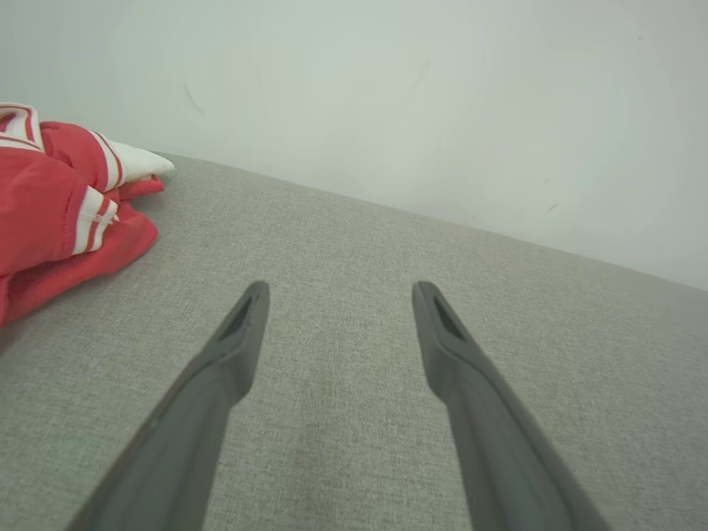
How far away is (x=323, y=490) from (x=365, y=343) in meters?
0.085

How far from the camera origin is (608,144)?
50.3 cm

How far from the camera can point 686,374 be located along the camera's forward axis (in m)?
0.281

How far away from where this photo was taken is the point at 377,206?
405 mm

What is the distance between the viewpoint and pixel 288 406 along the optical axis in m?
0.182

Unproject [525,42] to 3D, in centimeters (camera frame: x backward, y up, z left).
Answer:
(-43.7, 27.5, -21.1)

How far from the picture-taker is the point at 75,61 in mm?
462

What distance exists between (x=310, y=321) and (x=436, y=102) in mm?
385

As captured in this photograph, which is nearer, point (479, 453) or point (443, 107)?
point (479, 453)

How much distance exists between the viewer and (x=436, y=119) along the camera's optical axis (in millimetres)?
493

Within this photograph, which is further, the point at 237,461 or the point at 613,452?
the point at 613,452

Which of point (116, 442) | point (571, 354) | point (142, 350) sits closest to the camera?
point (116, 442)

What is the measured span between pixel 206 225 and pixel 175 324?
0.106 metres

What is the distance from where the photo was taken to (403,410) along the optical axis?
7.68 inches

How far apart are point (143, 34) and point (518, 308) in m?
0.552

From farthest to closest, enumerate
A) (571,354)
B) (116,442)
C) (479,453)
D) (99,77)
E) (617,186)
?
(617,186), (99,77), (571,354), (116,442), (479,453)

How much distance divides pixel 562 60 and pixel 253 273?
18.40 inches

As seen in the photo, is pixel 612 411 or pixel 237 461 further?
pixel 612 411

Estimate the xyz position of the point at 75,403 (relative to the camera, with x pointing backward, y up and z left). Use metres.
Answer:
(-0.160, -0.065, 0.130)

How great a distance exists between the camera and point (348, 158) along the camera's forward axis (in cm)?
52.8

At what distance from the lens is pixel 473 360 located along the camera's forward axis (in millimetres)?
76

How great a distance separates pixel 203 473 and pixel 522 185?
0.578 meters

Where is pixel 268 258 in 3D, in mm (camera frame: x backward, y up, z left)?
(-267, 5, 64)
